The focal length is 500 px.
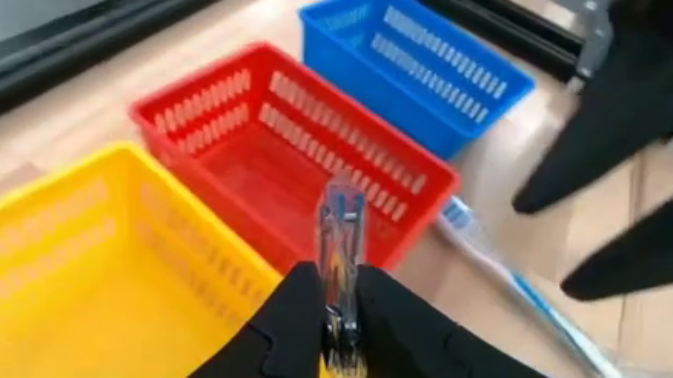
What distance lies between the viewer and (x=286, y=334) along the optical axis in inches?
2.82

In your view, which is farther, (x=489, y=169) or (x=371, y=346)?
(x=489, y=169)

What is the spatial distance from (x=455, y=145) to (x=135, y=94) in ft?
0.712

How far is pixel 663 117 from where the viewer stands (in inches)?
5.11

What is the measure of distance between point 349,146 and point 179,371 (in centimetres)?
16.1

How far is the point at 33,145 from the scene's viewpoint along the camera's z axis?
0.281 metres

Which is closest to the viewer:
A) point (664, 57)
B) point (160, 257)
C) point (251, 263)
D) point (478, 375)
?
point (478, 375)

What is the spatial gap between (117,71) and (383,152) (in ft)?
0.650

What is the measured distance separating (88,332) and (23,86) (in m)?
0.166

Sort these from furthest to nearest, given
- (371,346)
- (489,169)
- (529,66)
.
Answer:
(529,66)
(489,169)
(371,346)

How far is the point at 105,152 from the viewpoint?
8.75 inches

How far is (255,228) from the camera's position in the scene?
22.4 cm

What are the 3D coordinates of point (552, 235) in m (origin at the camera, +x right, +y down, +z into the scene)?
(0.153, 0.034, 0.369)

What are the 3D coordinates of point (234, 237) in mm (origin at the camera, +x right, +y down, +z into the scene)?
(-45, 21, 213)

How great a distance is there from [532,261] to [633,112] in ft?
0.761

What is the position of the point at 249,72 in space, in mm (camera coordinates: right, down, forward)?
(-55, -73, 312)

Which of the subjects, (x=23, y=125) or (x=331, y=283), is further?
(x=23, y=125)

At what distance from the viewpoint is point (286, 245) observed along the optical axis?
0.720ft

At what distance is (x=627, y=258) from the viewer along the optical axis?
0.139m

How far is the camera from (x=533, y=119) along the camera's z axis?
466 mm

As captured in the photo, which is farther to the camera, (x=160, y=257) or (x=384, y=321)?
(x=160, y=257)

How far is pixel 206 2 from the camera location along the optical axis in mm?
426

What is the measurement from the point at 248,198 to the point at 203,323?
3.44 inches
